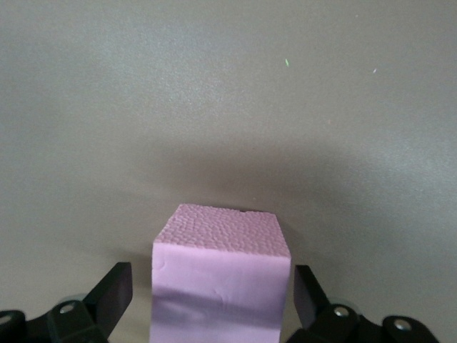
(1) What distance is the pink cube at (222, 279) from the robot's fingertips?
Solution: Close to 4.5 cm.
